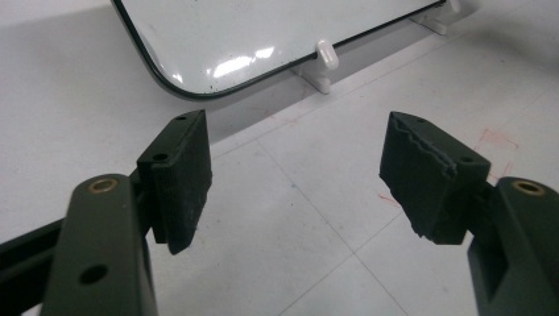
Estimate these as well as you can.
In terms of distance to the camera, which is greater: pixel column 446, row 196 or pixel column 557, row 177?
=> Pixel column 557, row 177.
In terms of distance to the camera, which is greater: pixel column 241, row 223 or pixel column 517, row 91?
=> Pixel column 517, row 91.
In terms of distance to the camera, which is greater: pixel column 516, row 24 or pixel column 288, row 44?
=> Pixel column 516, row 24.
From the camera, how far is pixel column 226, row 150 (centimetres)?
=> Approximately 18.2 cm.
